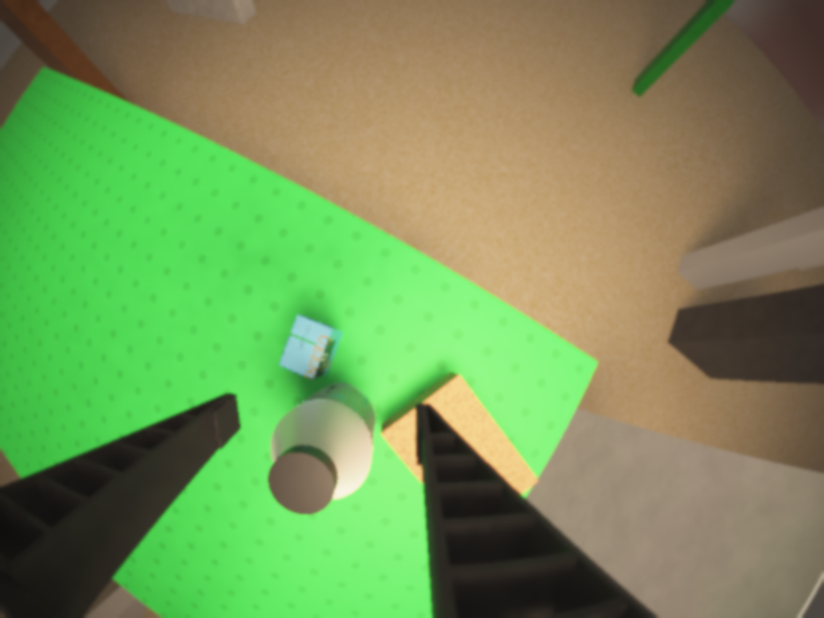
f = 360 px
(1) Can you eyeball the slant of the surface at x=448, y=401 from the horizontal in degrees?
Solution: 0 degrees.
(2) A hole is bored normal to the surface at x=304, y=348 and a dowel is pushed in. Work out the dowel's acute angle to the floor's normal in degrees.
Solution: 0 degrees.
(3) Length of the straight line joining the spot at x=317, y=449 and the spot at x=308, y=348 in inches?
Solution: 4 inches.
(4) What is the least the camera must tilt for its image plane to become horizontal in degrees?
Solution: 7 degrees.
